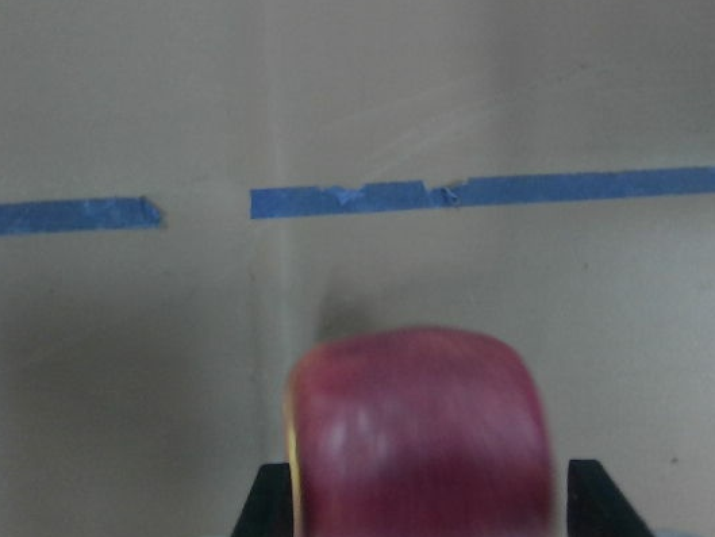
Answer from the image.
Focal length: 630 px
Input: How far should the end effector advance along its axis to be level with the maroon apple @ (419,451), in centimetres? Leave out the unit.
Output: 1.8
